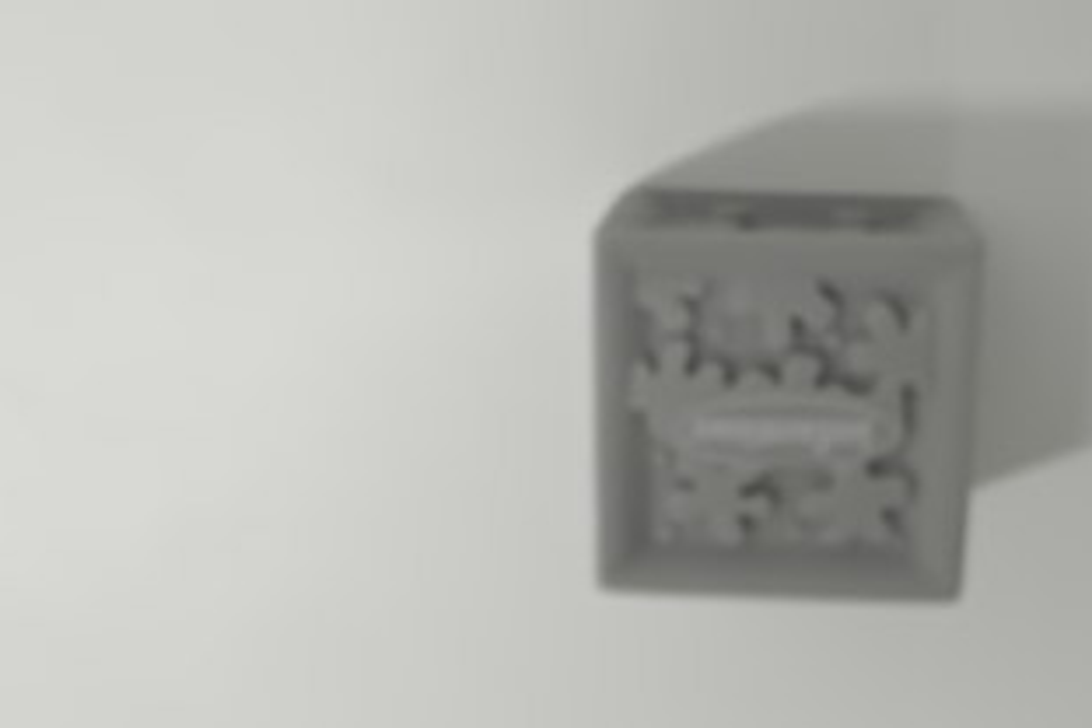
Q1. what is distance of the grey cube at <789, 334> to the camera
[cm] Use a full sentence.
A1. The camera is separated from the grey cube at <789, 334> by 25.1 centimetres.

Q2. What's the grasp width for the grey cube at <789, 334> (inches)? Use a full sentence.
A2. For the grey cube at <789, 334>, the width is 2.1 inches.

